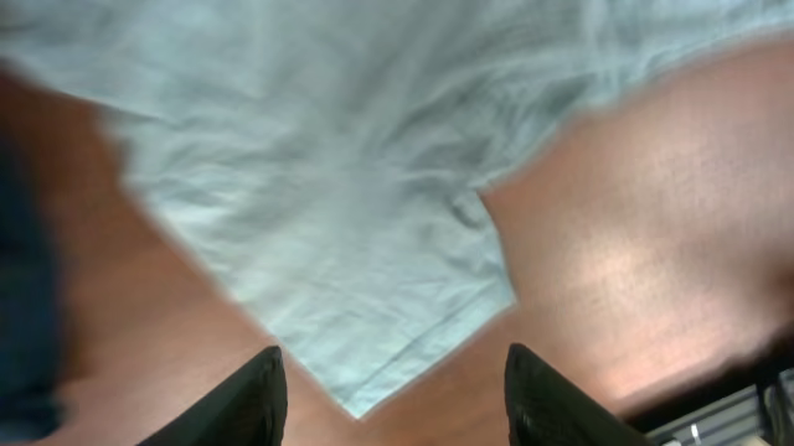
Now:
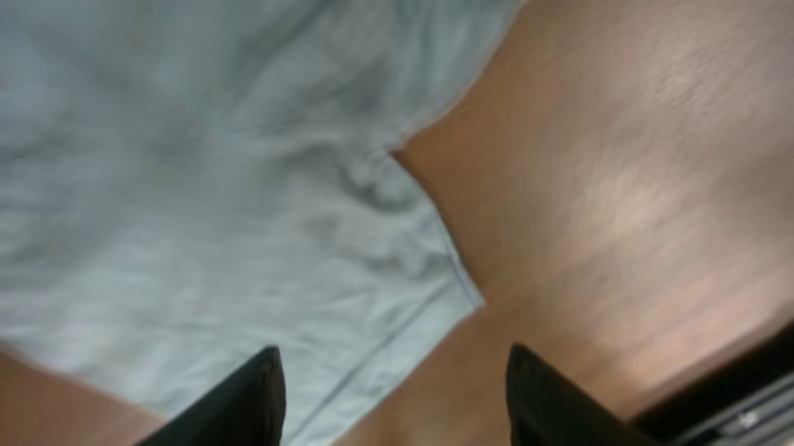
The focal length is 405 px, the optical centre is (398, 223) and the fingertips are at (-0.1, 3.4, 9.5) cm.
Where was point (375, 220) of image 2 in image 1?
[459, 231]
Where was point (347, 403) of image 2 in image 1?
[408, 363]
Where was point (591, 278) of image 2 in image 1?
[589, 298]
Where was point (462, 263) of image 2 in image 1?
[506, 270]
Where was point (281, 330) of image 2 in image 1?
[378, 298]
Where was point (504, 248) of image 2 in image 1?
[535, 265]
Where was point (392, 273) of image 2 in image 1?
[461, 269]
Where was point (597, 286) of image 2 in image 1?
[592, 305]
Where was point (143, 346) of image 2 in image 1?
[288, 293]
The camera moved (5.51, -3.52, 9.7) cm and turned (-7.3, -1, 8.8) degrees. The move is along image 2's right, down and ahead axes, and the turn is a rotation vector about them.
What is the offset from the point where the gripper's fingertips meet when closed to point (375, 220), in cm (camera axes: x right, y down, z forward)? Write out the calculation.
In image 1: (459, 231)
Lens distortion: small
Corrected for the turn = (459, 231) rotated by (7.3, 1, -8.8) degrees = (463, 169)
Parallax in x = 463 − 375 = 88 px
Pixels from centre = 463 − 398 = 65 px
Depth = (focal length × move right − pixels from centre × move ahead) / parallax = (405 × 5.51 − 65 × 9.7) / 88 = (2231.55 − 630.5) / 88 = 1601.05 / 88 = 18.2 cm
Right of the camera = (x − centre x) × depth / focal length = (375 − 398) × 18.2 / 405 = -1.0 cm
Down from the camera = (y − centre y) × depth / focal length = (220 − 223) × 18.2 / 405 = -0.1 cm
From the fingertips = (right, down, depth) − fingertips = (-1.0, -0.1, 18.2) − (-0.1, 3.4, 9.5) = (-0.9, -3.5, 8.7) cm
Would the fingertips close on that exact spot? no
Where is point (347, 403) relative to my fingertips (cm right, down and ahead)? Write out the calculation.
In image 1: (408, 363)
Lens distortion: small
Corrected for the turn = (408, 363) rotated by (7.3, 1, -8.8) degrees = (431, 304)
Parallax in y = 304 − 403 = -99 px
Pixels from centre = 304 − 223 = 81 px
Depth = (focal length × move down − pixels from centre × move ahead) / parallax = (405 × (-3.52) − 81 × 9.7) / (-99) = (-1425.6 − 785.7) / (-99) = -2211.3 / (-99) = 22.3 cm
Right of the camera = (x − centre x) × depth / focal length = (347 − 398) × 22.3 / 405 = -2.8 cm
Down from the camera = (y − centre y) × depth / focal length = (403 − 223) × 22.3 / 405 = 9.9 cm
From the fingertips = (right, down, depth) − fingertips = (-2.8, 9.9, 22.3) − (-0.1, 3.4, 9.5) = (-2.7, 6.5, 12.8) cm
Would the fingertips close on that exact spot? no
